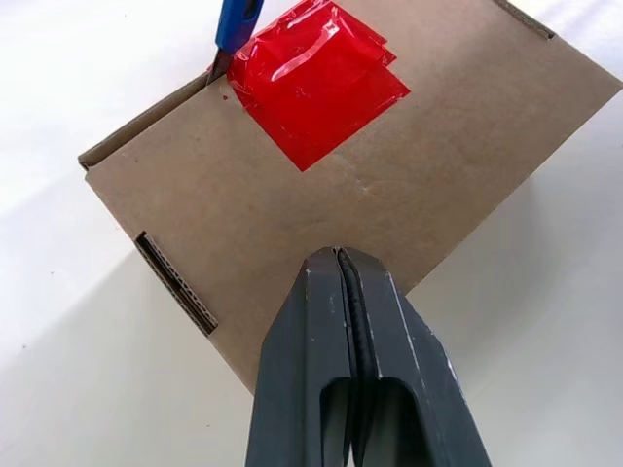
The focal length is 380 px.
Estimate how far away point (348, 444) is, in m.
0.062
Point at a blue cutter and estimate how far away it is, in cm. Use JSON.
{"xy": [238, 14], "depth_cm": 9.8}
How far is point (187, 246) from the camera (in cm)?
10.5
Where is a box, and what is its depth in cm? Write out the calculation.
Position in the image: (219, 211)
Edges: (162, 279), (536, 22)
Size in pixels = sqrt((536 - 162)^2 + (279 - 22)^2) = 454 px
True size: about 14.1 cm
Distance from the camera = focal length * true size / size in pixels = 380 * 14.1 / 454 = 11.8 cm
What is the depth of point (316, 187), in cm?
11.0
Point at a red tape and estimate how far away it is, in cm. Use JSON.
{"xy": [312, 80], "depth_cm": 12.1}
